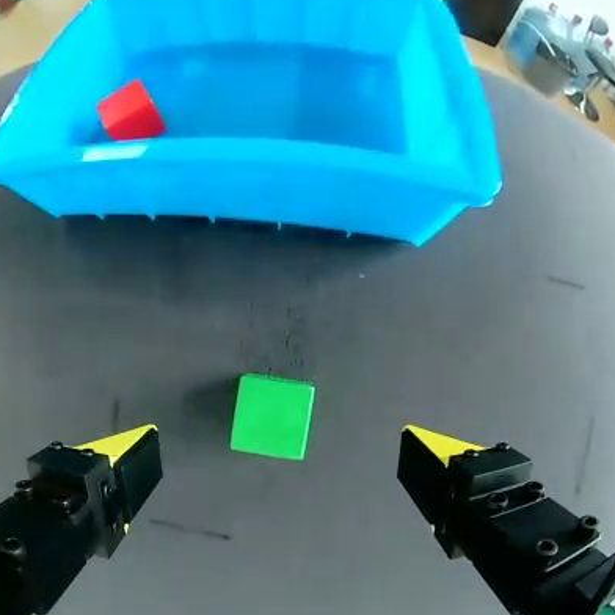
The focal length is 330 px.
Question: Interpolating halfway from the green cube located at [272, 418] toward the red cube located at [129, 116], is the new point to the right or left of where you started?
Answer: left

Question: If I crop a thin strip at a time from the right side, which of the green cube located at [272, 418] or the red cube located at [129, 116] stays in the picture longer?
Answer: the red cube

